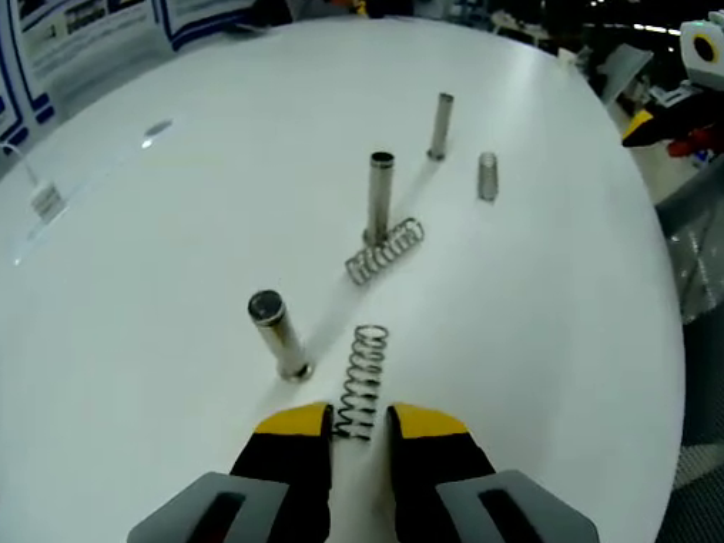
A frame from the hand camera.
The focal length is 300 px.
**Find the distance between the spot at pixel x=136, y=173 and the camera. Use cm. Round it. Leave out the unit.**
23

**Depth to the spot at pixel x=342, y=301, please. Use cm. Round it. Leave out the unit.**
16

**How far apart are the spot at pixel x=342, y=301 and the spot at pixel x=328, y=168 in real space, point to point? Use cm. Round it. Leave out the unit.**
12

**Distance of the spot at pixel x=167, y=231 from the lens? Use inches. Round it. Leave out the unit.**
7

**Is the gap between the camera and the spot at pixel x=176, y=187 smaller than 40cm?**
yes

